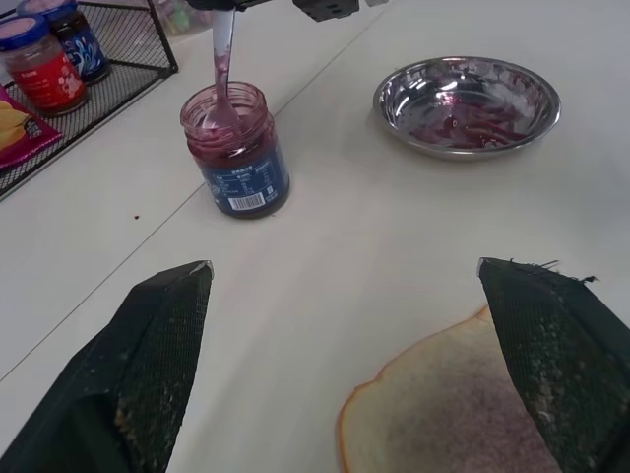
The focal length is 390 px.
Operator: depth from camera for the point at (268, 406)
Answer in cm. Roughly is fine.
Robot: 19 cm.
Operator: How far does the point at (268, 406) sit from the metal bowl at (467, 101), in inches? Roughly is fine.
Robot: 11 in.
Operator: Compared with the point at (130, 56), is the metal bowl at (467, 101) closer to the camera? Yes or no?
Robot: Yes.
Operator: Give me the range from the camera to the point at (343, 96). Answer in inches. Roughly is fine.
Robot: 15 in.
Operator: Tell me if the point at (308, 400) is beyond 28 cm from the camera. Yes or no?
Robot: No.
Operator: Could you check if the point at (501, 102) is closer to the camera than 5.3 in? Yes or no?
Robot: No.
